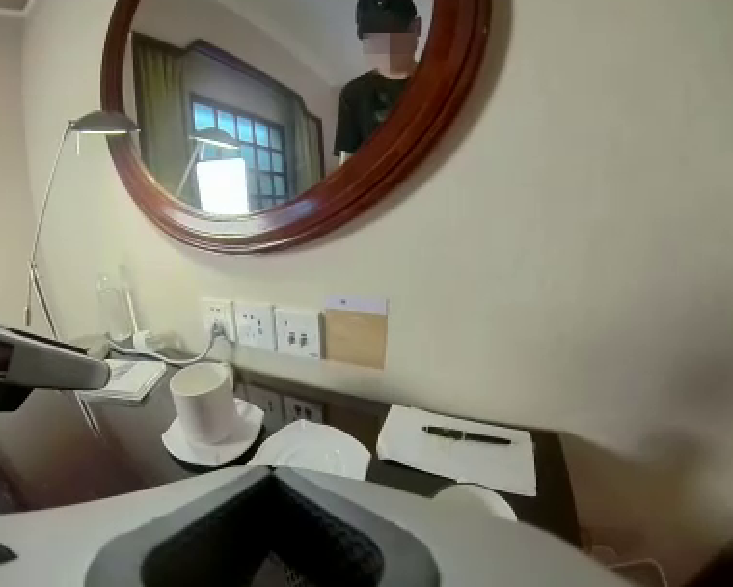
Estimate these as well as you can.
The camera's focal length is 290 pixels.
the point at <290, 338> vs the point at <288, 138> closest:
The point at <288, 138>
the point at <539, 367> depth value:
40.5 cm
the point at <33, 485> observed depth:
17.3 cm
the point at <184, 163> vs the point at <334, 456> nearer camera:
The point at <334, 456>
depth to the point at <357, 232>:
42.7 cm
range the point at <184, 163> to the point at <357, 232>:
36.0 cm
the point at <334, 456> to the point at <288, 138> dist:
45.1 cm
